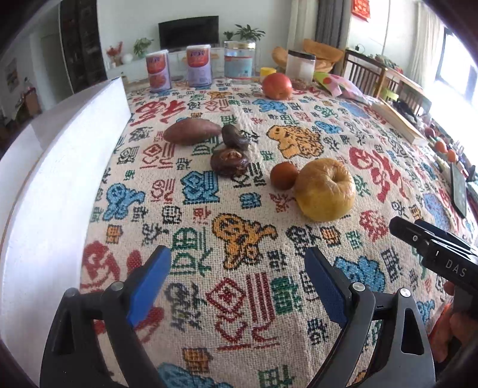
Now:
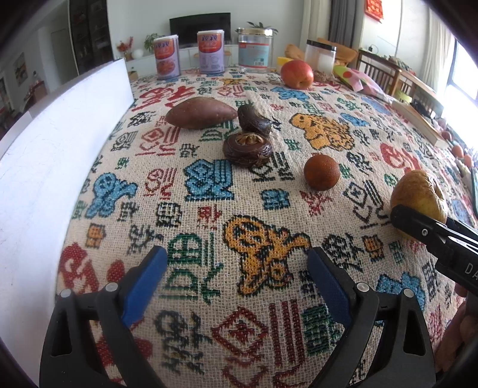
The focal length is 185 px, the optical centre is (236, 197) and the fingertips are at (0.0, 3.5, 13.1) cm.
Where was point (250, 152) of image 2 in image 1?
[231, 165]
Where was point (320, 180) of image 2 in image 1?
[286, 185]
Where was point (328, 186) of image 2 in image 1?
[293, 189]
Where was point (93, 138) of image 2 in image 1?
[101, 154]
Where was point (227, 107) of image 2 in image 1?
[213, 126]
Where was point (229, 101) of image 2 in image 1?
[216, 117]
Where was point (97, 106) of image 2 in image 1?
[102, 126]
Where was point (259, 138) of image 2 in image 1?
[238, 153]
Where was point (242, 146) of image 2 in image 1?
[225, 161]
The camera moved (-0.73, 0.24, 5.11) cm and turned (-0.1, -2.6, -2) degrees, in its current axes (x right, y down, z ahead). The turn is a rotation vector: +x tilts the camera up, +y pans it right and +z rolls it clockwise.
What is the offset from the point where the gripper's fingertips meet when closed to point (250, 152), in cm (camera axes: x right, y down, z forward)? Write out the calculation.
In image 1: (231, 165)
Lens distortion: small
With the camera's turn undone = (231, 165) rotated by (0.1, 2.6, 2) degrees = (241, 165)
Disparity in y = 165 - 152 = 13 px
Pixels from centre = 165 - 197 = -32 px
Depth = (focal length · move down - pixels from centre · move ahead) / disparity = (185 · 0.24 - (-32) · 5.11) / 13 = (44.4 - (-163.52)) / 13 = 207.92 / 13 = 16.0 cm
Right of the camera = (x - centre x) · depth / focal length = (250 - 236) · 16.0 / 185 = 1.2 cm
Down from the camera = (y - centre y) · depth / focal length = (152 - 197) · 16.0 / 185 = -3.9 cm
From the fingertips = (right, down, depth) - fingertips = (1.2, -3.9, 16.0) - (0.0, 3.5, 13.1) = (1.2, -7.4, 2.9) cm
Would closing now pinch that exact spot? no
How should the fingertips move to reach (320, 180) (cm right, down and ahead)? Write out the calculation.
In image 1: (286, 185)
Lens distortion: too large to triangulate
Depth ≈ 13.9 cm
Right of the camera ≈ 6.8 cm
Down from the camera ≈ -1.4 cm
From the fingertips = (right, down, depth) - fingertips = (6.8, -1.4, 13.9) - (0.0, 3.5, 13.1) = (6.8, -4.9, 0.8) cm
Would closing now pinch that exact spot? no
